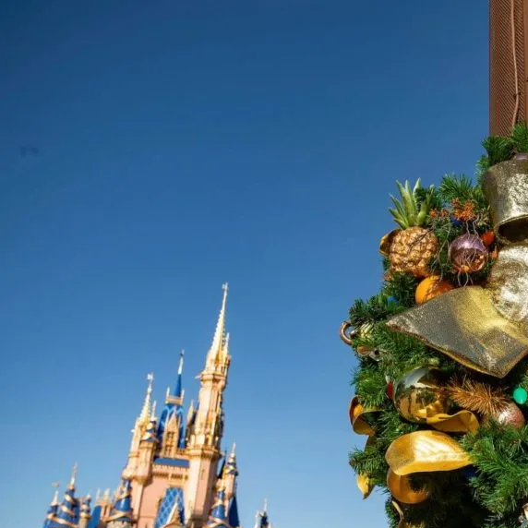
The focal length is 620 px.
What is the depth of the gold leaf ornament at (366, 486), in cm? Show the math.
Endpoints: (358, 474), (368, 496)
True span ~ 10.2 cm
Span in pixels = sqrt((368 - 358)**2 + (496 - 474)**2) = 24 px
Depth = focal length * true span / span in pixels = 620 * 10.2 / 24 = 263.5 cm
